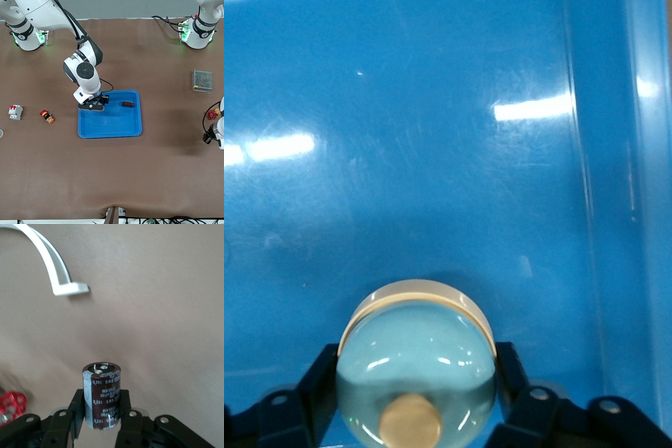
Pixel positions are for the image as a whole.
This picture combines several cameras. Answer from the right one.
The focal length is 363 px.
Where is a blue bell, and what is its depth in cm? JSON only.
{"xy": [417, 360], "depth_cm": 11.5}
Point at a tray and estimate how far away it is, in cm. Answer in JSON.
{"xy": [421, 121], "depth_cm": 15.5}
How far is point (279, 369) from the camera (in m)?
0.175
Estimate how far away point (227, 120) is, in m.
0.160
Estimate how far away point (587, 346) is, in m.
0.165
